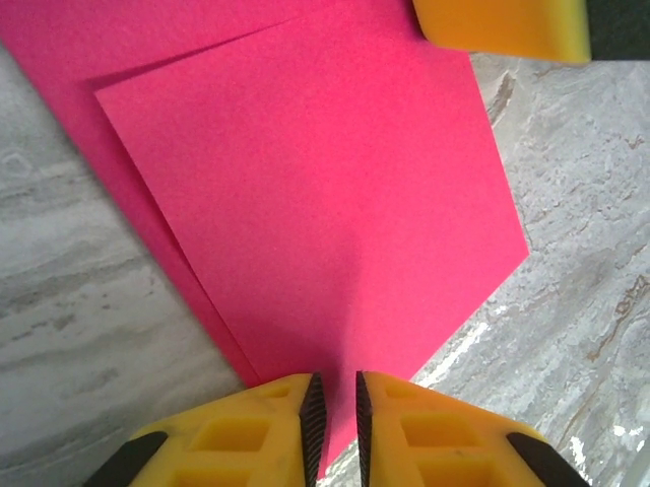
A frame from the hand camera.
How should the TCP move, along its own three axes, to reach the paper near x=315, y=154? Left: 0.5 centimeters, up: 5.2 centimeters and forward: 1.7 centimeters
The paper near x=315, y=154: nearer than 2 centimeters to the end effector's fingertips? No
